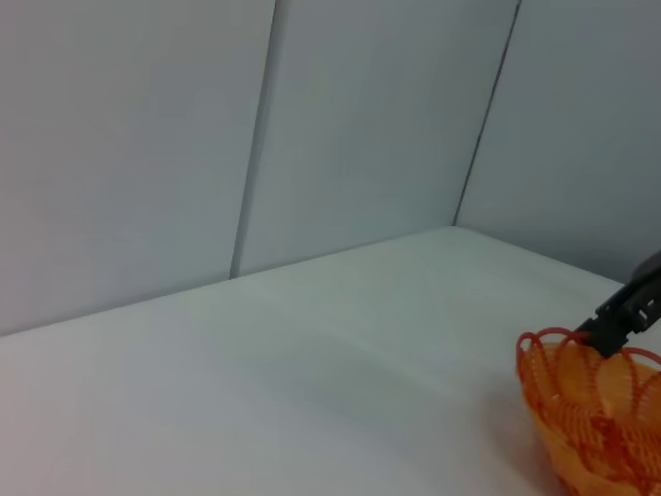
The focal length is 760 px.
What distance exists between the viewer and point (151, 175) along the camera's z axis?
0.502 m

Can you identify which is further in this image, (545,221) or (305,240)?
(545,221)

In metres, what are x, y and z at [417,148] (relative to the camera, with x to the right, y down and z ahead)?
(0.091, -0.104, 0.794)

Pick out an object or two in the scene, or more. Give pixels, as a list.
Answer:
- basket [615,446]

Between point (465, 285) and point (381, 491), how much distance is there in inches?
14.55

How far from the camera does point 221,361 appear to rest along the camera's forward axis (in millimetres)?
479

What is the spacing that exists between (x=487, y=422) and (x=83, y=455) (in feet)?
0.810

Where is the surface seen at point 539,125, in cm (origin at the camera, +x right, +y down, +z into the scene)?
(23.7, -14.0, 88.3)

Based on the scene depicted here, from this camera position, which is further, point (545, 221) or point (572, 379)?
point (545, 221)

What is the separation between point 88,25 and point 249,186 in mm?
197

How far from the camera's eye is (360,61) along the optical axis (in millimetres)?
649

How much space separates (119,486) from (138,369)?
0.110m

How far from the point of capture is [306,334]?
0.546m

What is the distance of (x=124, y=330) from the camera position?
489 millimetres

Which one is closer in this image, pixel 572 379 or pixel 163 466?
pixel 163 466

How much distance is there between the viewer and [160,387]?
0.434 meters

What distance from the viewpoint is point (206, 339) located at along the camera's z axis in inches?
19.79

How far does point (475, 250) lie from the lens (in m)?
0.857
